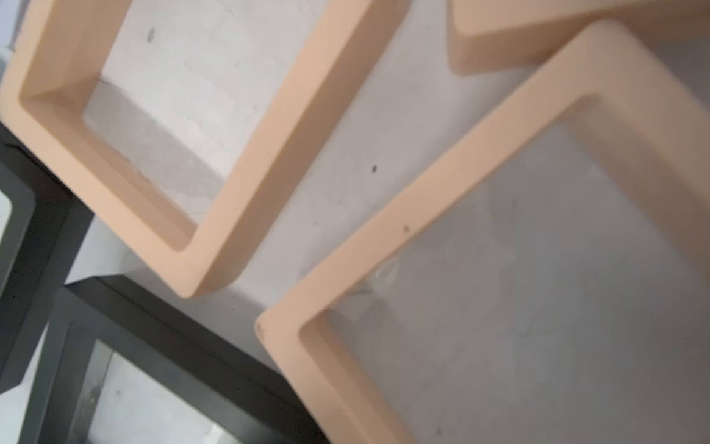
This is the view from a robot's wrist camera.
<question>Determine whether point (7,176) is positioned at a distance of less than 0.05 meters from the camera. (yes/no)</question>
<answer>no</answer>
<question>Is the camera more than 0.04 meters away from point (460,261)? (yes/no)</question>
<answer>yes</answer>
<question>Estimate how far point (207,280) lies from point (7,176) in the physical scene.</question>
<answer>0.059 meters</answer>
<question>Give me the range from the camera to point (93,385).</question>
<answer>0.100 meters</answer>
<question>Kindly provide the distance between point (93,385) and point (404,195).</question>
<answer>0.098 meters</answer>
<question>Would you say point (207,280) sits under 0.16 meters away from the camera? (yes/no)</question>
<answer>yes</answer>
